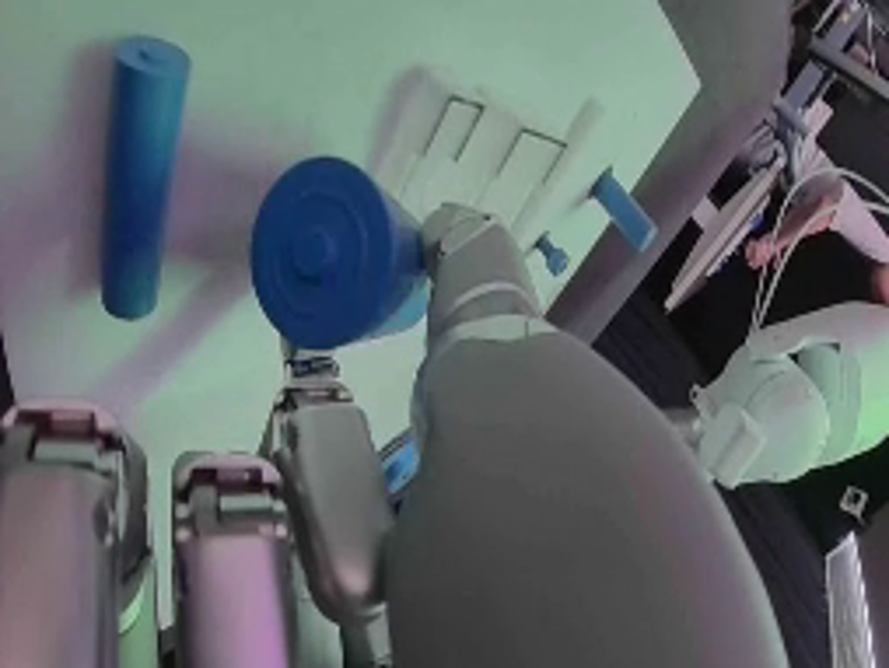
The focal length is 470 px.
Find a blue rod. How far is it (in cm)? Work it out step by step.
Pixel: (138, 173)
Edges: (128, 320), (153, 38)
Size in pixels = sqrt((153 - 128)**2 + (320 - 38)**2) = 283 px
Real size ~ 5.0 cm
Distance from the camera = focal length * real size / size in pixels = 470 * 5.0 / 283 = 8.3 cm
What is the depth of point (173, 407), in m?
0.152
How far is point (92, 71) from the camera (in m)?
0.070
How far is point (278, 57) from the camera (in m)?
0.095
